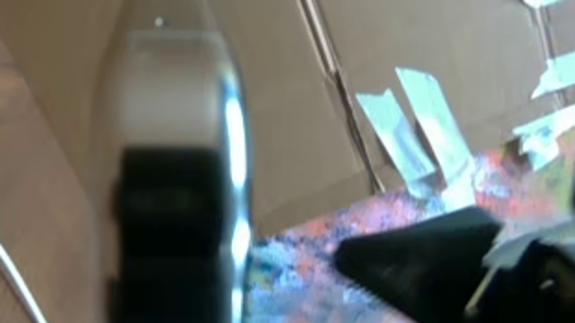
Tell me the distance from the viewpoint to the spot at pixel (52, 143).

approx. 888 mm

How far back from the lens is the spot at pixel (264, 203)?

approx. 1027 mm

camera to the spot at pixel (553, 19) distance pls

approx. 1020 mm

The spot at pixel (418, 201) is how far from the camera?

approx. 1079 mm

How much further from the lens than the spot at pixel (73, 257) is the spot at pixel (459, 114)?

approx. 261 mm

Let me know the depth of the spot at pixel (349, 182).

approx. 1045 mm

